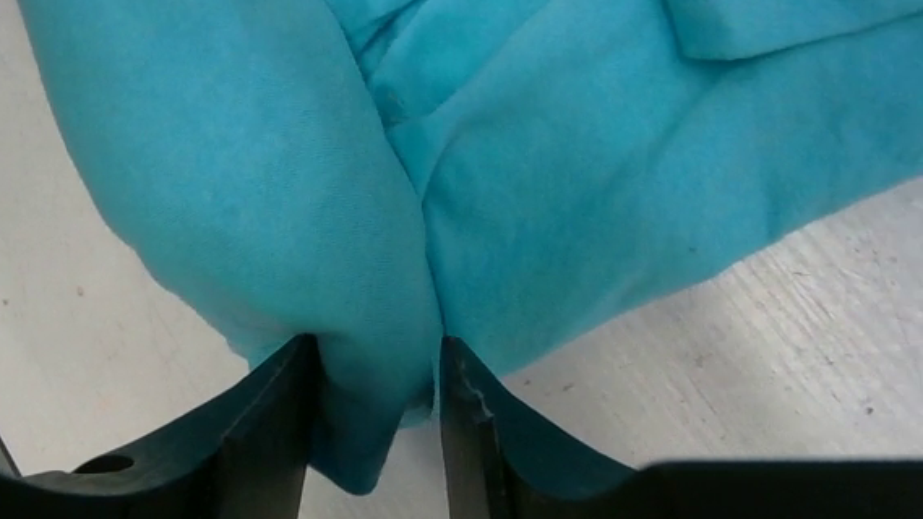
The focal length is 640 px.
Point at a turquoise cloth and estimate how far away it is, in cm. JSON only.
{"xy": [377, 117], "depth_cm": 15.2}
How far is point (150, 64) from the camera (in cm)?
13.2
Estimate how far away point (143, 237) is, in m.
0.14
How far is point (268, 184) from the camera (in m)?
0.13
